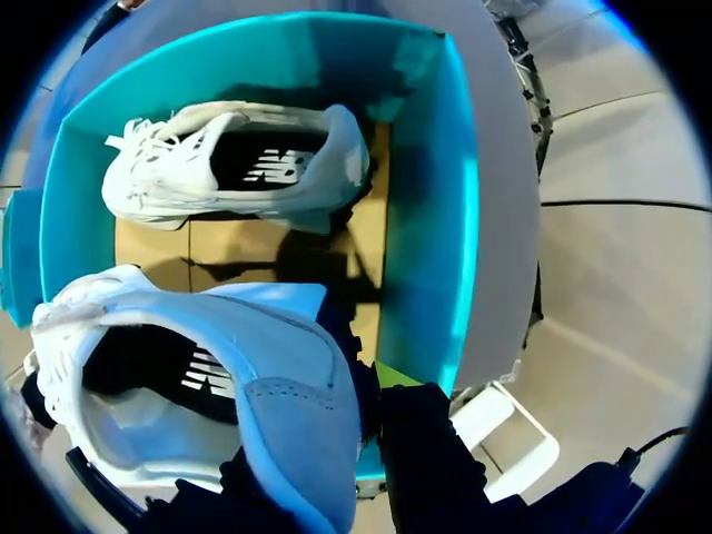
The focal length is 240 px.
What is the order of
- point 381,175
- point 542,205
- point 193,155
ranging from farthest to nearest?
point 542,205
point 381,175
point 193,155

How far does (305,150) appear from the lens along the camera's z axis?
0.170m

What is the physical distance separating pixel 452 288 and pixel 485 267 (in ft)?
0.612

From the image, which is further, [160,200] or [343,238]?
[343,238]

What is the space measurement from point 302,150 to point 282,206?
67 mm

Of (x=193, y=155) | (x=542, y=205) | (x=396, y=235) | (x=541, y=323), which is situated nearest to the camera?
(x=193, y=155)

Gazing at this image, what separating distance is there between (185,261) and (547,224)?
136.2 cm

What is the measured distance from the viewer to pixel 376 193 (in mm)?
224

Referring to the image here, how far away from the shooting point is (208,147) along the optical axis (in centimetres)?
10.0

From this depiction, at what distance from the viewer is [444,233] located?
11.7cm

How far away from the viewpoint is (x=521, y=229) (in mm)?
256

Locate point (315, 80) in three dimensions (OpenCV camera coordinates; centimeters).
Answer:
(-3.1, -15.7, 14.3)

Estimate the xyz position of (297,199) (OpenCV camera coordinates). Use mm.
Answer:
(-32, -42, 128)

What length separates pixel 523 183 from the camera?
0.809 feet

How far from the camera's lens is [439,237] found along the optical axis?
0.123 meters

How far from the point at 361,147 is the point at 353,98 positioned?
11.2 centimetres

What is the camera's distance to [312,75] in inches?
5.33

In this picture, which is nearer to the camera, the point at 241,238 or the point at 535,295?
the point at 241,238

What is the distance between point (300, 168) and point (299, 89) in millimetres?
79

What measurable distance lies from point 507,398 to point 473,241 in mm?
1111

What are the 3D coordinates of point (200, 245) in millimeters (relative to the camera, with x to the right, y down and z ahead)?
(-161, -29, 210)

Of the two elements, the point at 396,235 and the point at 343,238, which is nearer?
the point at 396,235

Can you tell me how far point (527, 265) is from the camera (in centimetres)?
26.6
